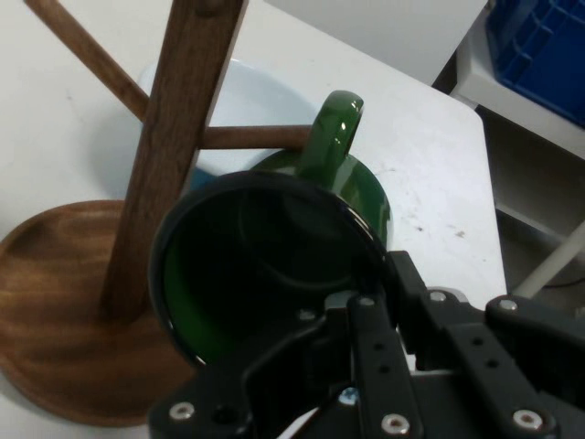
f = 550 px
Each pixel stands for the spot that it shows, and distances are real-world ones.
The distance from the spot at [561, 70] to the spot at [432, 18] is 272 mm.
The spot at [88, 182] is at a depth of 377 mm.
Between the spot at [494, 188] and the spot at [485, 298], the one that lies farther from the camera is the spot at [494, 188].
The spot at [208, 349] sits 212 mm from the camera.
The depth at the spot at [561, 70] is 1063 mm.
